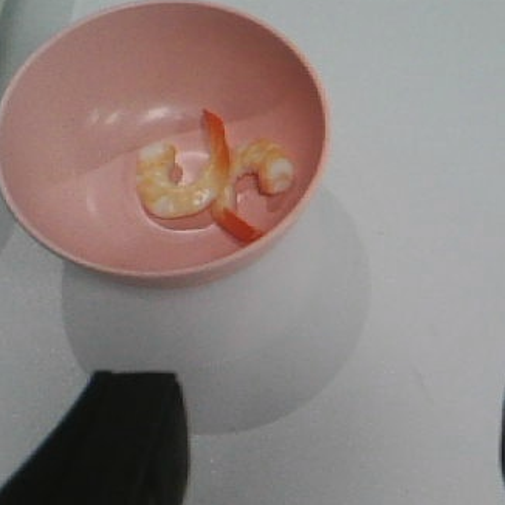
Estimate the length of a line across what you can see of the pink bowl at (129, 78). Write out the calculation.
Actual size ≈ 12.5 cm
Opposite edges: (115, 274), (205, 4)
Apparent size = √((205 - 115)² + (274 - 4)²) = 285 px
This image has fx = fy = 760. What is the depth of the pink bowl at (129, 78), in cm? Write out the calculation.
Depth = focal length · actual size / apparent size = 760 · 12.5 / 285 = 33.3 cm
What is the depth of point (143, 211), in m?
0.345
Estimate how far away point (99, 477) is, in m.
0.083
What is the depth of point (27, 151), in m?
0.316
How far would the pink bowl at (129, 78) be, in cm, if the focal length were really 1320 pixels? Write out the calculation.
Depth = focal length · actual size / apparent size = 1320 · 12.5 / 285 = 57.9 cm
